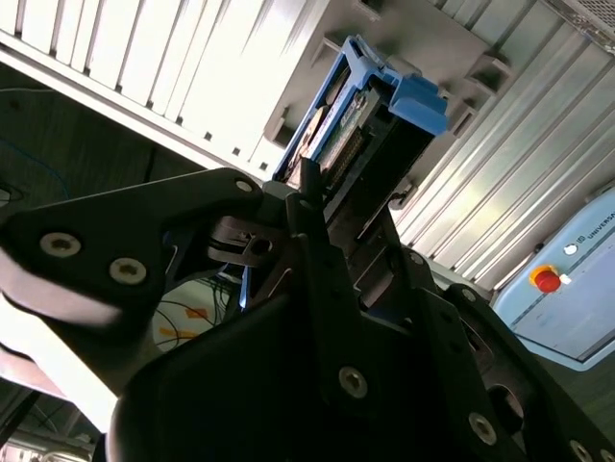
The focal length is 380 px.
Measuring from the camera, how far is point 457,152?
0.47m

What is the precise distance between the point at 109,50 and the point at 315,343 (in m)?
0.49

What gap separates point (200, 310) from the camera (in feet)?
5.15

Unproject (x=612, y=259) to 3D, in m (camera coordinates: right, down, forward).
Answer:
(0.415, 0.042, 0.510)

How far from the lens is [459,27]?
39.6 centimetres

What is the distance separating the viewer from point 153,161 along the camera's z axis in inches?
54.85

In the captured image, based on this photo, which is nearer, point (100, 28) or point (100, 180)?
point (100, 28)

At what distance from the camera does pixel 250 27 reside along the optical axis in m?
0.41

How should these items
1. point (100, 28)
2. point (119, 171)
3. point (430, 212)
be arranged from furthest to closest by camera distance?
point (119, 171) → point (430, 212) → point (100, 28)

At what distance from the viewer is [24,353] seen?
0.08m

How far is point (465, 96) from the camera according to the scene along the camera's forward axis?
16.93 inches

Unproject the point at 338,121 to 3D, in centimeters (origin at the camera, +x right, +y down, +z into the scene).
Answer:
(1.5, -4.8, 17.0)

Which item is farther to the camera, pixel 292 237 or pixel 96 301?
pixel 292 237

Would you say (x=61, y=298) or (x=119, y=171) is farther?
(x=119, y=171)

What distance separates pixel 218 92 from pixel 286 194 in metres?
0.37

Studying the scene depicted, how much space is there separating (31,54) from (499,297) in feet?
2.25

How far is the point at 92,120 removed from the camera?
52.38 inches

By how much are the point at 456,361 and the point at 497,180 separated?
1.536 feet

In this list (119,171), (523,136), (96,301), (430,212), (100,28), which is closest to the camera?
(96,301)

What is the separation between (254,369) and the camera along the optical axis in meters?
0.07

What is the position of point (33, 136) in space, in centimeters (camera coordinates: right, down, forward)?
(-100.1, -33.8, 137.9)

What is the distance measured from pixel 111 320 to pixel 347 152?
100 millimetres

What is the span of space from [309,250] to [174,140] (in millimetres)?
444
